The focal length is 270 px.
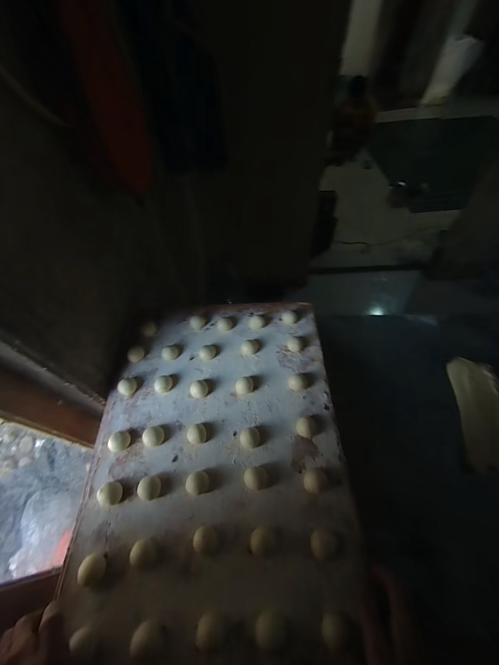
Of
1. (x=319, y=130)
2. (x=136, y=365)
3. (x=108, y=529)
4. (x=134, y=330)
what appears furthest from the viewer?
(x=319, y=130)

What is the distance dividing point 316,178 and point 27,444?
7.029 feet

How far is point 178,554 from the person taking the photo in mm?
381

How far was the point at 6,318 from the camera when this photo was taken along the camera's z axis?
33.8 centimetres

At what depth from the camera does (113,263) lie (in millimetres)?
596

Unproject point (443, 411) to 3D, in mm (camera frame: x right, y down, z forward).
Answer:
(456, 185, 626)

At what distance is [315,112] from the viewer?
116.5 cm

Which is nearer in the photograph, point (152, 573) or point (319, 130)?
point (152, 573)

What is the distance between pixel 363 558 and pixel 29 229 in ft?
2.188

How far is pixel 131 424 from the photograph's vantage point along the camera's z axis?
1.600 feet

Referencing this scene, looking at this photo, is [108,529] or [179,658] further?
[108,529]

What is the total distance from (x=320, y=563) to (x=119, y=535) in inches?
11.63

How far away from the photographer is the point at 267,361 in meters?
0.553

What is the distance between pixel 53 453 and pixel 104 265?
55.83 inches

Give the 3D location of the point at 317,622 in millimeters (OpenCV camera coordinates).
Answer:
(89, 377, 346)

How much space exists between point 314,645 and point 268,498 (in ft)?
0.540

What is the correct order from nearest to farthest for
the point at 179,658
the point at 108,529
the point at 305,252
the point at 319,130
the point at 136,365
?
the point at 179,658
the point at 108,529
the point at 136,365
the point at 319,130
the point at 305,252

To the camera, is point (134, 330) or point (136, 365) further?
point (134, 330)

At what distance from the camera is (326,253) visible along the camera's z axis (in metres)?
2.003

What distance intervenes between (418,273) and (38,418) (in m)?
2.160

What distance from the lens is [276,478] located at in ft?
1.420

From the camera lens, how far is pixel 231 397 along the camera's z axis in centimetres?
51.3

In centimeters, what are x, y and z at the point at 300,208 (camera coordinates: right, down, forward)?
(25.7, -62.8, 134.5)
